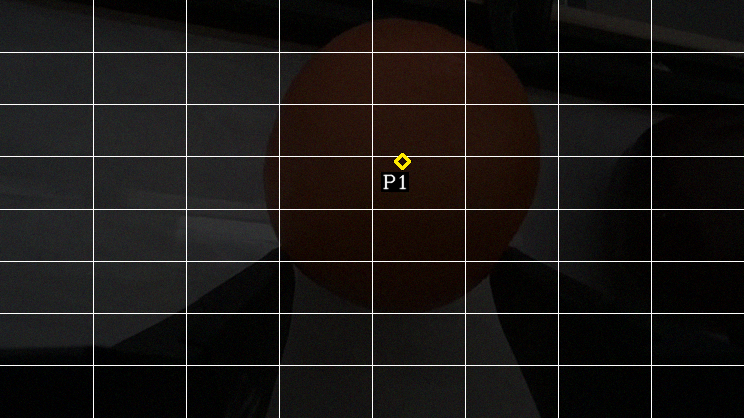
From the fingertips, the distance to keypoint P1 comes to 0.04 m.
